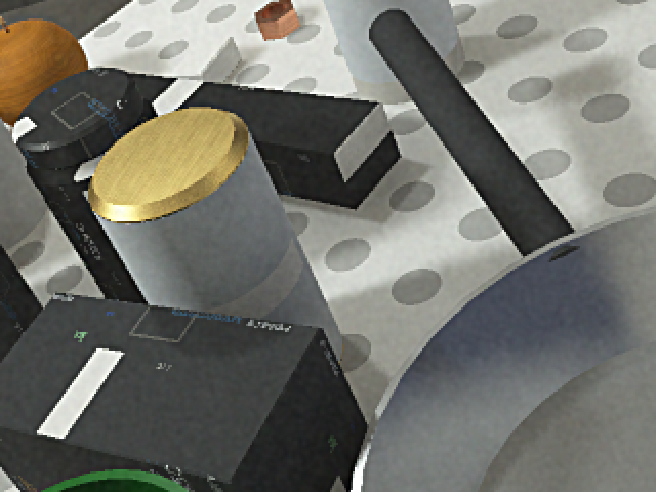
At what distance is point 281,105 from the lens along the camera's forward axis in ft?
1.867

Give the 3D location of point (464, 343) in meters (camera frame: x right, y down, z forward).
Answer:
(0.050, 0.036, 0.402)

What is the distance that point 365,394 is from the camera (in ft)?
1.471

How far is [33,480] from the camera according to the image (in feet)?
1.364

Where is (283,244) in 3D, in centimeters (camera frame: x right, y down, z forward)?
(-1.7, 0.0, 41.7)

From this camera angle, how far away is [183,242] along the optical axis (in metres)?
0.387

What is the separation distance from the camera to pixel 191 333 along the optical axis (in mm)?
394

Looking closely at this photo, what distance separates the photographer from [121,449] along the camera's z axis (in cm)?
36.1

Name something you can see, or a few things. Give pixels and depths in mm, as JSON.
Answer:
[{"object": "nut", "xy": [277, 19], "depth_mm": 694}, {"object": "box", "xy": [187, 423], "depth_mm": 360}]

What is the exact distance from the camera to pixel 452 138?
46.6 cm

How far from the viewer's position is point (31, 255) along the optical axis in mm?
609
